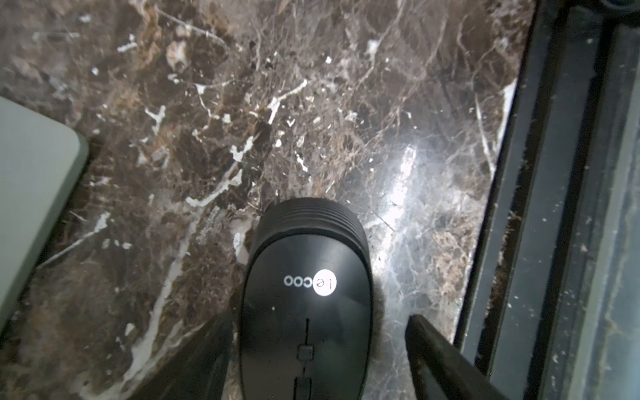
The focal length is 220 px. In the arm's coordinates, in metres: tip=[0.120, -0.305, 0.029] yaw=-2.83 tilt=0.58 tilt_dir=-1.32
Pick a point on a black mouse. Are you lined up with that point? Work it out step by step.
Black mouse: pixel (307, 295)
Where the gripper would land: (317, 326)
Error right in the image ≈ -0.004 m
Error up in the image ≈ 0.014 m
Image right, in the arm's axes = (cos(yaw), sin(yaw)) = (cos(-2.83), sin(-2.83)) = (-0.952, -0.307)
Image up, in the arm's axes = (-sin(yaw), cos(yaw)) = (0.307, -0.952)
Move = error right × image right + error up × image up = -0.004 × (-0.952, -0.307) + 0.014 × (0.307, -0.952) = (0.008, -0.012) m
Goal = tip + move = (0.120, -0.305) + (0.008, -0.012) = (0.128, -0.317) m
Distance to move = √(0.008² + (-0.012)²) = 0.014 m
Lined up (within 0.02 m)? 0.014 < 0.02, so yes
